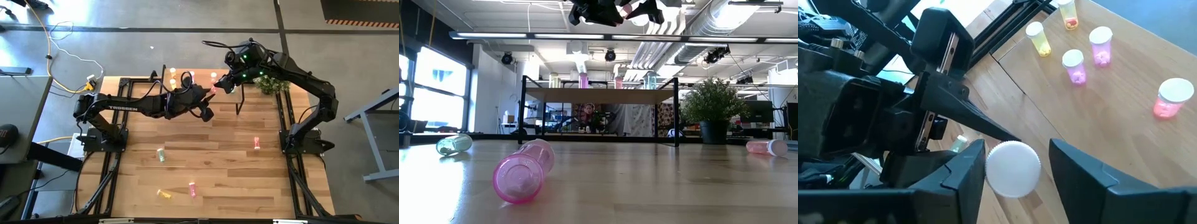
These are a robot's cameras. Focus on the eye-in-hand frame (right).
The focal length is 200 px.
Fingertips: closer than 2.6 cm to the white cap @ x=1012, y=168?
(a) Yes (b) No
a
